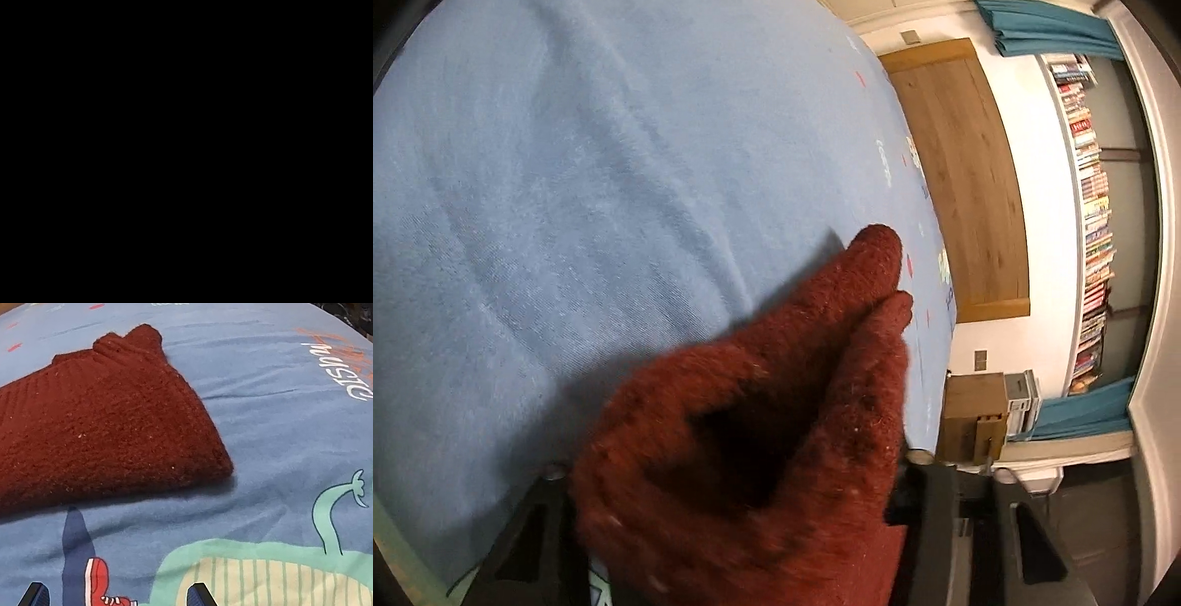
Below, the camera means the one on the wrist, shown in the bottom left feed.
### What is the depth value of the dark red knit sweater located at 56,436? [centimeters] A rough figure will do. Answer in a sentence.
Seen from the camera, the dark red knit sweater located at 56,436 lies at a depth of 18 cm.

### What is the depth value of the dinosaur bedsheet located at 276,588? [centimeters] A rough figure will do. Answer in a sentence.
Seen from the camera, the dinosaur bedsheet located at 276,588 lies at a depth of 13 cm.

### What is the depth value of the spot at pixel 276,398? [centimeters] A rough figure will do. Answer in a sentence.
Seen from the camera, the spot at pixel 276,398 lies at a depth of 25 cm.

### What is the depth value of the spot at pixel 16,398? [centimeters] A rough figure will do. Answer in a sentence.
Seen from the camera, the spot at pixel 16,398 lies at a depth of 25 cm.

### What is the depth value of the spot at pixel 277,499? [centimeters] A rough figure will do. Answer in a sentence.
Seen from the camera, the spot at pixel 277,499 lies at a depth of 17 cm.

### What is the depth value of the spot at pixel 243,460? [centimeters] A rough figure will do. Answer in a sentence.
Seen from the camera, the spot at pixel 243,460 lies at a depth of 19 cm.

